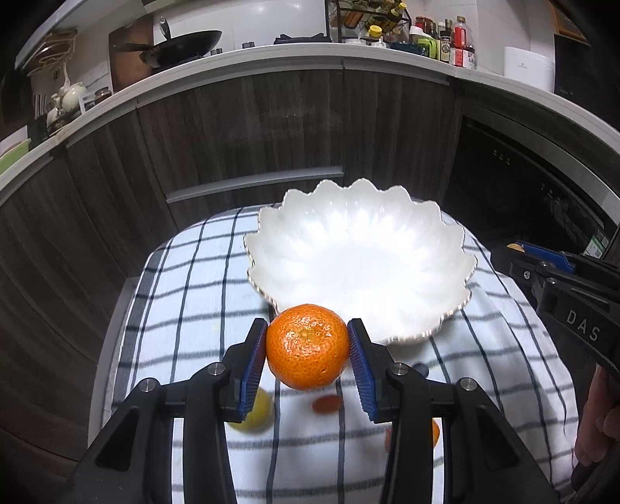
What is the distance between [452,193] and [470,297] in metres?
0.694

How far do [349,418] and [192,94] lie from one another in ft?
2.444

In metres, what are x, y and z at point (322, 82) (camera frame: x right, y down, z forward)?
(0.042, -0.484, 0.499)

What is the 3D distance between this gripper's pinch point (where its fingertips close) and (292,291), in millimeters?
158

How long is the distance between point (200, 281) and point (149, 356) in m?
0.132

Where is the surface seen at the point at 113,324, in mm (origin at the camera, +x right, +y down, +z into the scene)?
(-808, 253, 728)

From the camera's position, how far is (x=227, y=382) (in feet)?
0.223

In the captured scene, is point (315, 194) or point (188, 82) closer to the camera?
point (315, 194)

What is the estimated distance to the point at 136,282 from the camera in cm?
90.4

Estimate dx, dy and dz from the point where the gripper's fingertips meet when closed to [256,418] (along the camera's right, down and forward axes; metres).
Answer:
(-0.042, 0.093, 0.034)

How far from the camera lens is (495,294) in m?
0.261

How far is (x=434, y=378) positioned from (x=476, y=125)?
717 mm

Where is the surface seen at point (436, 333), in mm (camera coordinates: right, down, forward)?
(153, 83, 243)

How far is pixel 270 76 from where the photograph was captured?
1.548ft

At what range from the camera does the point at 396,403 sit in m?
0.060

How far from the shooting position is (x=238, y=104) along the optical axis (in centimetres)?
51.3

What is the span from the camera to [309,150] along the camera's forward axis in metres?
0.645

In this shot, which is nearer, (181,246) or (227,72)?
(181,246)

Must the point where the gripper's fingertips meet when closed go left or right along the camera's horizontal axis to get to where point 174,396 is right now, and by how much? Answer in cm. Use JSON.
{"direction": "left", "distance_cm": 4.4}

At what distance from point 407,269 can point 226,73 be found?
2.038 feet

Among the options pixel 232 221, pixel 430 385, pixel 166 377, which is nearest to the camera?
pixel 430 385

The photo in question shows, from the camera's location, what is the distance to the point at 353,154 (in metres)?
0.668

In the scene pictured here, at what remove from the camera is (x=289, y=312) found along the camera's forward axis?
0.363 ft

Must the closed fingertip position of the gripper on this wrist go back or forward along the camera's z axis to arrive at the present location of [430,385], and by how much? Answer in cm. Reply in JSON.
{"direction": "back", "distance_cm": 6.6}

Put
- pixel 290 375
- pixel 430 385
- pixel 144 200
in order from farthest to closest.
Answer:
pixel 144 200 > pixel 290 375 > pixel 430 385

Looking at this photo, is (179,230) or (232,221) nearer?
(232,221)

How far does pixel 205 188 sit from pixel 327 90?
466mm
